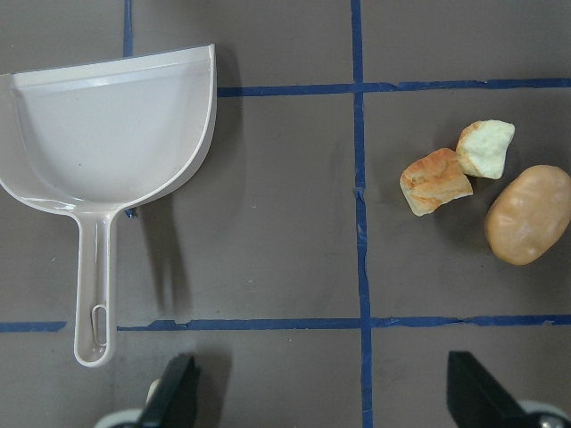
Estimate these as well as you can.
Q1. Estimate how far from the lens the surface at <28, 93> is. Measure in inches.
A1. 16.9 inches

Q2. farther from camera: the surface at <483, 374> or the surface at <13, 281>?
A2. the surface at <13, 281>

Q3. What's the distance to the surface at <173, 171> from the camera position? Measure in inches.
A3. 16.5 inches

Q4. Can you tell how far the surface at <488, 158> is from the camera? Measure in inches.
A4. 15.0 inches

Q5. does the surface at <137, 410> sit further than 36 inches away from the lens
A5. no

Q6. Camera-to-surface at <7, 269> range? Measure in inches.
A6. 16.5 inches

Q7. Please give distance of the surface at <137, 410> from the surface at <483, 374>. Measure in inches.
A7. 14.5 inches

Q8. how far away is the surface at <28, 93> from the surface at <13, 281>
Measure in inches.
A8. 7.7 inches

